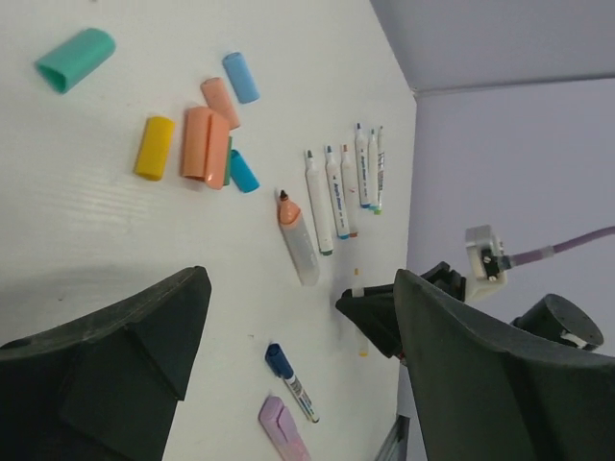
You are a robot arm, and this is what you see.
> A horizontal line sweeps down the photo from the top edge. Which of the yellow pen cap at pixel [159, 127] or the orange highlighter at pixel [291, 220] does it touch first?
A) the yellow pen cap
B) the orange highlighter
A
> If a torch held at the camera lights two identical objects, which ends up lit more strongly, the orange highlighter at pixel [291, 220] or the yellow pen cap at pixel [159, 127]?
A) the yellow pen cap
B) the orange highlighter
A
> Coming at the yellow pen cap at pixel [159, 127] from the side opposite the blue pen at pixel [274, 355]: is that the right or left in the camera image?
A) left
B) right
A
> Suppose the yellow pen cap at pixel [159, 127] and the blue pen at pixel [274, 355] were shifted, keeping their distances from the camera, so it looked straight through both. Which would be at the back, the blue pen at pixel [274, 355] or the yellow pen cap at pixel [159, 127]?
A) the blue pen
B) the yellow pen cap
A
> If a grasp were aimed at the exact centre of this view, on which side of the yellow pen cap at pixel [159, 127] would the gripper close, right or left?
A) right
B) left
A
